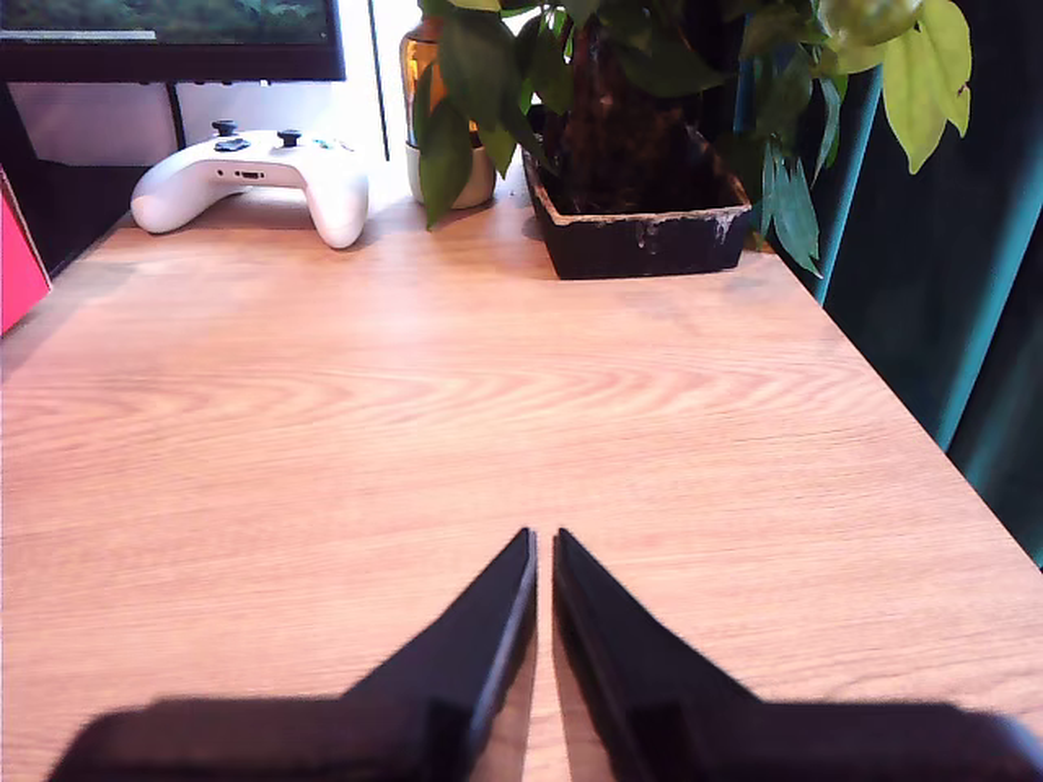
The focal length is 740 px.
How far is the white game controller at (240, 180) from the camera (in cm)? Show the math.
Real size ≈ 15.4 cm
Opposite edges: (145, 172), (367, 192)
Apparent size = sqrt((367 - 145)^2 + (192 - 172)^2) = 223 px
Depth = focal length * real size / apparent size = 740 * 15.4 / 223 = 51.1 cm
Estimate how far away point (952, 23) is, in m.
0.32
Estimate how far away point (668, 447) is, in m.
0.33
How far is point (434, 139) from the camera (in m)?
0.49
